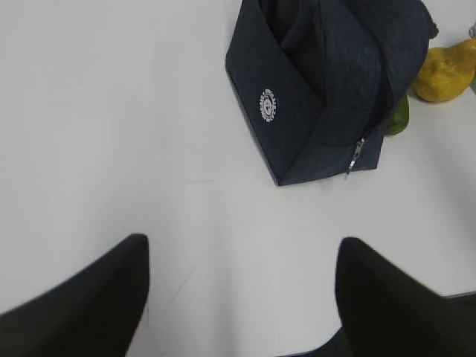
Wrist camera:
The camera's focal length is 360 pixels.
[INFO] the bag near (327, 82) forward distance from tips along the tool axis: 9 cm
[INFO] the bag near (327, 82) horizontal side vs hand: Right
